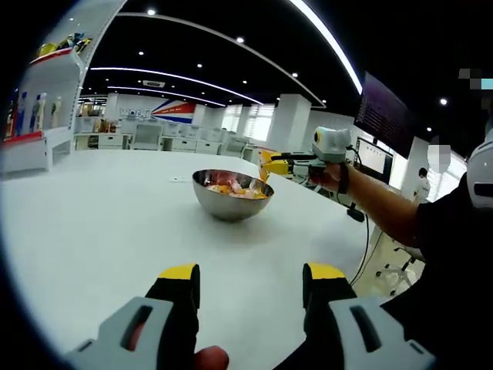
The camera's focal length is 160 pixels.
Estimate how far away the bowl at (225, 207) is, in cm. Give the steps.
Physical span ≈ 15.4 cm
Edge pixels: (194, 189), (266, 203)
Apparent span = √((266 − 194)² + (203 − 189)²) = 73 px
Depth = focal length × physical span ÷ apparent span = 160 × 15.4 ÷ 73 = 33.8 cm
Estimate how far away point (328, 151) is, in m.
0.302
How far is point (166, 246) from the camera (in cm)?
24.3
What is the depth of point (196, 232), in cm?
30.9
